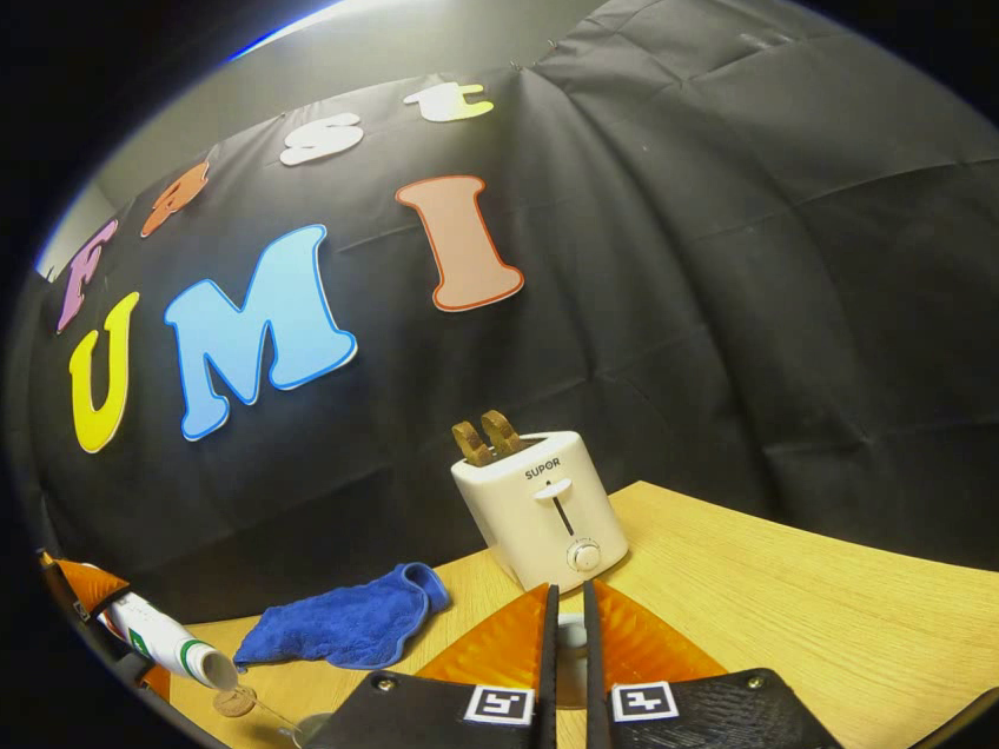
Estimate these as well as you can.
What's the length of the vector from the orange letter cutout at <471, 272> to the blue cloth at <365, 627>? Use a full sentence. The actual distance between the orange letter cutout at <471, 272> and the blue cloth at <365, 627> is close to 24.2 in.
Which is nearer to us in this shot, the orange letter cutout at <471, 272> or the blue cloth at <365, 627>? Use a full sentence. Between the blue cloth at <365, 627> and the orange letter cutout at <471, 272>, the nearer to the camera turns out to be the blue cloth.
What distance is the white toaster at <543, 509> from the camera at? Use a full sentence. The white toaster at <543, 509> lies at roughly 12.9 in from the camera.
